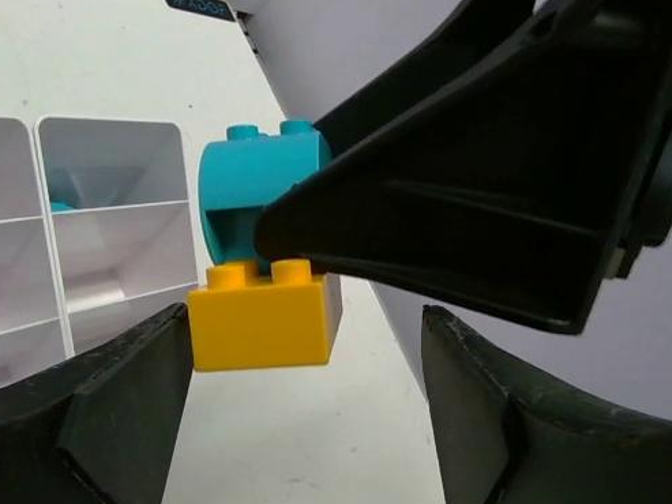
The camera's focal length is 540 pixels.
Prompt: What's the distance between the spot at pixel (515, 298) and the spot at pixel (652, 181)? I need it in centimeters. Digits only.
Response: 3.9

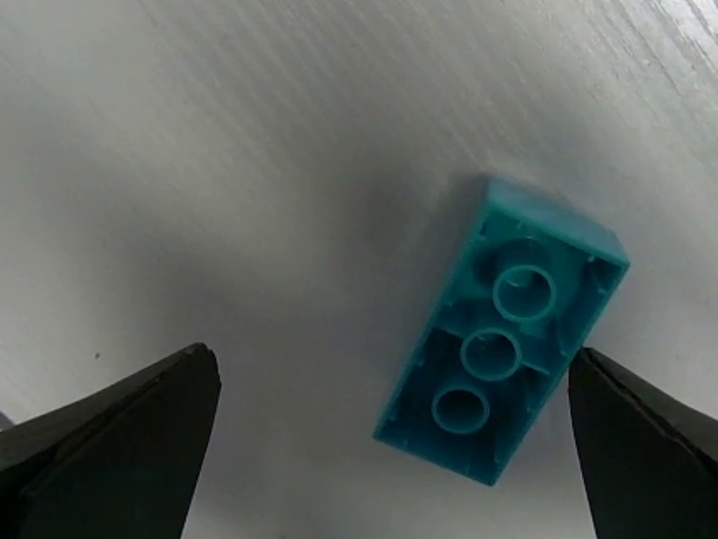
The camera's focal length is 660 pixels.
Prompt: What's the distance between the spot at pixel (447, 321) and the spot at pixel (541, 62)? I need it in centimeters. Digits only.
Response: 5.8

